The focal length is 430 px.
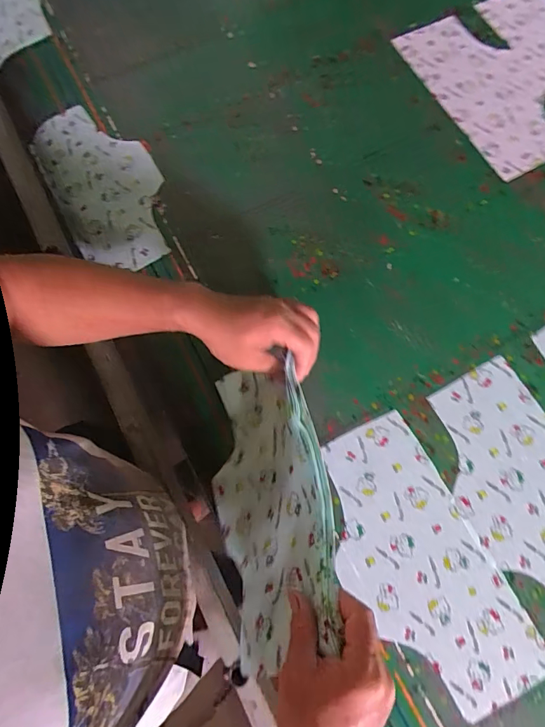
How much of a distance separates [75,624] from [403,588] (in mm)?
367

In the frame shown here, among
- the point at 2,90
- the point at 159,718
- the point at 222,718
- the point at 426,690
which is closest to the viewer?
the point at 426,690

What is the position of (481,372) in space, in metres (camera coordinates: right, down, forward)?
(0.280, 0.012, 0.578)

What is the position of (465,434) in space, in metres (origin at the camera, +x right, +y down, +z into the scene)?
(0.251, 0.092, 0.560)

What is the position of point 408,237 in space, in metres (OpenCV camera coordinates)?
(0.203, -0.187, 0.642)

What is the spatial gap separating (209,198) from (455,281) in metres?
0.406

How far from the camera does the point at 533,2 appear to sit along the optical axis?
780mm

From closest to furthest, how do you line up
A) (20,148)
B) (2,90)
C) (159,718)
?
(159,718)
(20,148)
(2,90)

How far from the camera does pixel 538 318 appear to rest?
59.8 cm

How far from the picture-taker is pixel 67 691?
0.272m

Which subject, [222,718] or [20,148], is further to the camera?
[222,718]

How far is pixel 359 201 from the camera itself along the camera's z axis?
671 millimetres

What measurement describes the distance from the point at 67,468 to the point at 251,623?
0.771ft

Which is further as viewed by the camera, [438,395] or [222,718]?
[222,718]

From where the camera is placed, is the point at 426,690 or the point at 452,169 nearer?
the point at 426,690

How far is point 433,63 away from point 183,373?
682 millimetres

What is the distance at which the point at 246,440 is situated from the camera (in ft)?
1.795

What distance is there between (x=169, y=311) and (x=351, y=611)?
1.111ft

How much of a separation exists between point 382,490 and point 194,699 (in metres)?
1.216

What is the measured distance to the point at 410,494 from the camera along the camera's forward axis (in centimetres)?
53.7

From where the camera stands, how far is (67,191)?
714 mm

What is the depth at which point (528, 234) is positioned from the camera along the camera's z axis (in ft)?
2.083

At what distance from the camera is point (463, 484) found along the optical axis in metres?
0.540
